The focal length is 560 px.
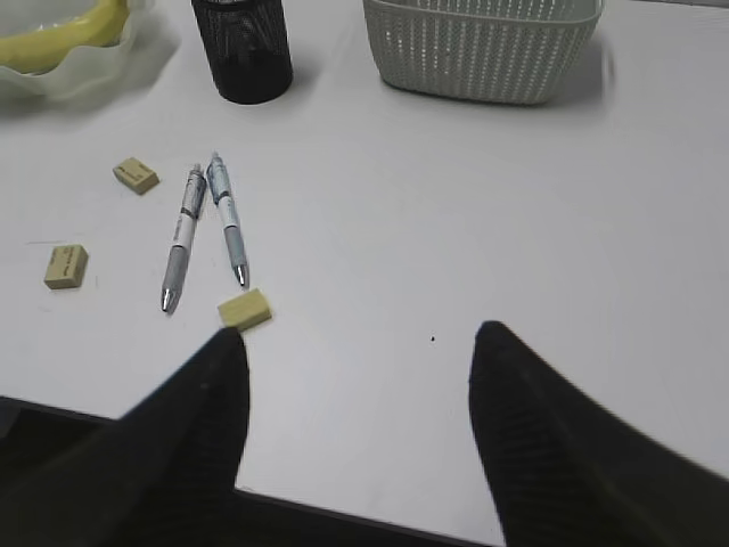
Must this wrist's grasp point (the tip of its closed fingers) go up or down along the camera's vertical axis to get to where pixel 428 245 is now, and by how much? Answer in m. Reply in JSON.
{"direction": "up", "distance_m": 0.031}

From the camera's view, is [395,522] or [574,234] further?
[574,234]

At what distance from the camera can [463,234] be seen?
0.408m

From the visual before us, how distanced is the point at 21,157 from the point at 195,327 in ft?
0.788

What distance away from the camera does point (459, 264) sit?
1.282 feet

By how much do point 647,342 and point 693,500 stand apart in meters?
0.320

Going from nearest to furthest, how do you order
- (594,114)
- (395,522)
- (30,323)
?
(395,522)
(30,323)
(594,114)

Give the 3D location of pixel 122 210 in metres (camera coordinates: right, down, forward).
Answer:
(-0.188, -0.033, 0.432)

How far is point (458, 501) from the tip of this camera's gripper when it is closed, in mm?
213

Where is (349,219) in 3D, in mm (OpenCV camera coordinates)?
(-13, -25, 420)

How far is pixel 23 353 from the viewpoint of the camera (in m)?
0.362

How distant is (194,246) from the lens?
16.11 inches

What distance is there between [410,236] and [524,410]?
32.0cm

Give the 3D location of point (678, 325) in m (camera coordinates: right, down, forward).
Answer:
(0.197, 0.046, 0.356)

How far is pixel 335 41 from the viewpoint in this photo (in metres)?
0.562

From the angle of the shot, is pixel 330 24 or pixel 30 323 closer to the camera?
pixel 30 323

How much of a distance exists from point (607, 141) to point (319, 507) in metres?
0.355

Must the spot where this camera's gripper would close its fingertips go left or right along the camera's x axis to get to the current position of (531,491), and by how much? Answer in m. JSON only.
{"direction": "right", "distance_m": 0.027}

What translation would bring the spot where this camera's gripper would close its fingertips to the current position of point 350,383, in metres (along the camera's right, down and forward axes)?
(-0.009, 0.054, 0.220)

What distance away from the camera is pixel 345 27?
0.575 m

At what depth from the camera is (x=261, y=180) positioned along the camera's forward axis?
0.448 m

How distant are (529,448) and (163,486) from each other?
0.054 meters

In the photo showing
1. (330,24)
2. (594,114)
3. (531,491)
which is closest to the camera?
(531,491)

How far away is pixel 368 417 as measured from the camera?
0.328 m

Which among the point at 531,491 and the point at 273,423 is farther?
the point at 273,423

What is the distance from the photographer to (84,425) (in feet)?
1.109

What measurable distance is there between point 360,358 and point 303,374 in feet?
0.120
